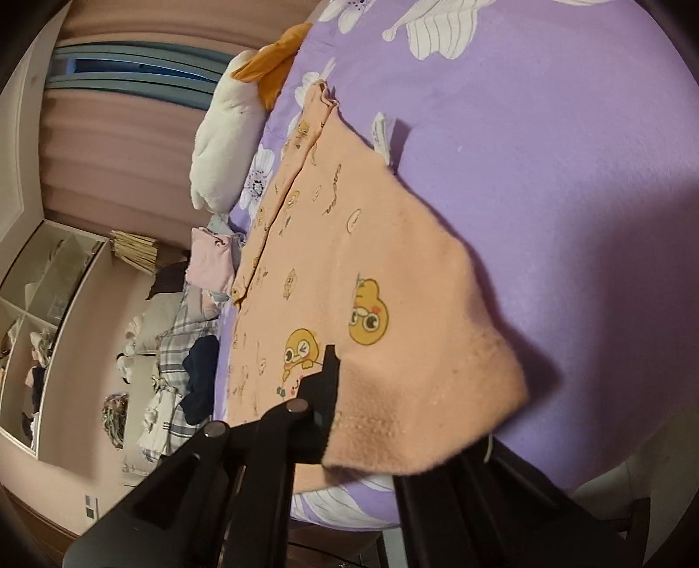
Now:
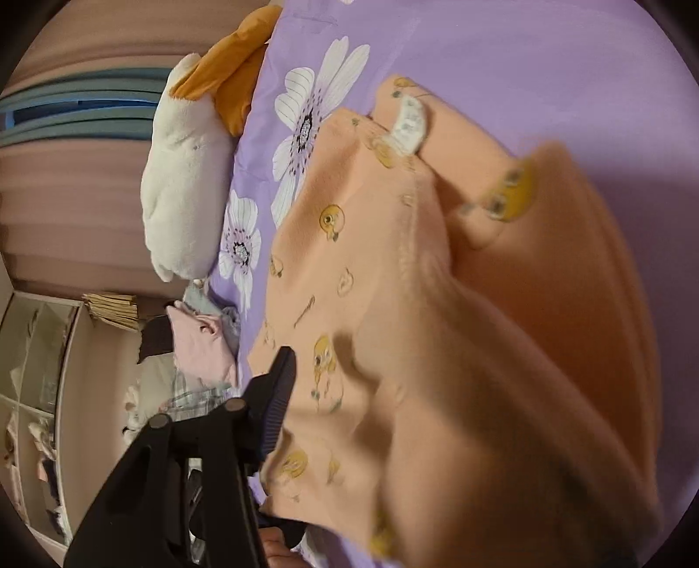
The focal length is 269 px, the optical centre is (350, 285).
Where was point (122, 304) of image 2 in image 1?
[145, 245]
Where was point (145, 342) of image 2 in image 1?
[158, 282]
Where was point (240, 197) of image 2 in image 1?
[265, 148]
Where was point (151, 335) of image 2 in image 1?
[165, 276]
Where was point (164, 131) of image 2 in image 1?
[222, 98]
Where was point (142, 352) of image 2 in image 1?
[153, 290]
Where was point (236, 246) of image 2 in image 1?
[255, 183]
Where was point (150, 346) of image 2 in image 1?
[161, 284]
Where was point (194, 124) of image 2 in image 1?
[243, 97]
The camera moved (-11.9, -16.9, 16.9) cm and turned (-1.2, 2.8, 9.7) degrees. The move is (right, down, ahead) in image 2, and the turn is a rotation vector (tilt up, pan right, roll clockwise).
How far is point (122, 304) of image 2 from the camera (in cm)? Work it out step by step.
In image 1: (145, 245)
Lens distortion: too large to triangulate
Estimated depth ~ 117.3 cm
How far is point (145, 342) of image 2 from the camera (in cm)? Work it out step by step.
In image 1: (158, 282)
Lens distortion: too large to triangulate
Estimated depth ~ 125.0 cm
